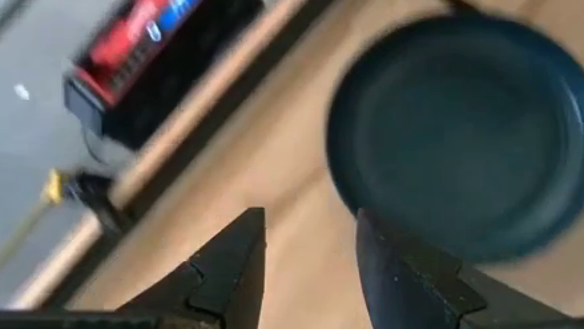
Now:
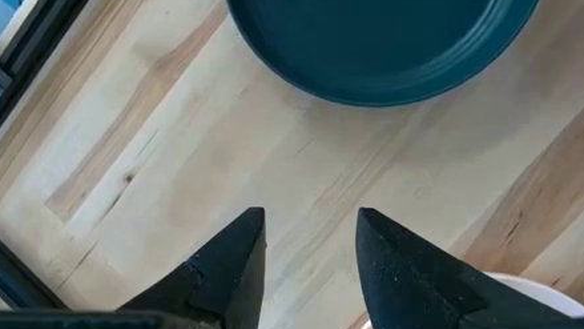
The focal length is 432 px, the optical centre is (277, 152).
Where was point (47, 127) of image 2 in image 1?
[154, 262]
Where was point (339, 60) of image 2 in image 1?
[423, 224]
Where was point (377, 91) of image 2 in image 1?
[459, 254]
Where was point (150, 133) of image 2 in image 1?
hidden
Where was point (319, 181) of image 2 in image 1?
out of view
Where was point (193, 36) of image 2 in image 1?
[292, 193]
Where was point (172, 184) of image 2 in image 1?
[265, 324]
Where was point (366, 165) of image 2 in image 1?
hidden
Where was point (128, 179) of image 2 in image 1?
hidden
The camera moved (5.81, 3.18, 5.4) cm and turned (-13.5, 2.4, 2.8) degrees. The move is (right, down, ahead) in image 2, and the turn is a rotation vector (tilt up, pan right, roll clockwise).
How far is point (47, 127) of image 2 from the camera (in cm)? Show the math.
In image 1: (154, 262)
Lens distortion: small
Without the rotation = (154, 262) rotated by (13.5, -2.4, -2.8) degrees = (141, 165)
Parallax in x = 141 − 47 = 94 px
Pixels from centre = 141 − 277 = -136 px
Depth = (focal length × move right − pixels from centre × move ahead) ÷ parallax = (432 × 5.81 − (-136) × 5.4) ÷ 94 = (2509.92 − (-734.4)) ÷ 94 = 3244.32 ÷ 94 = 34.5 cm
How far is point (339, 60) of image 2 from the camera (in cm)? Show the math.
In image 1: (423, 224)
Lens distortion: small
Without the rotation = (423, 224) rotated by (13.5, -2.4, -2.8) degrees = (403, 115)
Parallax in x = 403 − 339 = 64 px
Pixels from centre = 403 − 277 = 126 px
Depth = (focal length × move right − pixels from centre × move ahead) ÷ parallax = (432 × 5.81 − 126 × 5.4) ÷ 64 = (2509.92 − 680.4) ÷ 64 = 1829.52 ÷ 64 = 28.6 cm
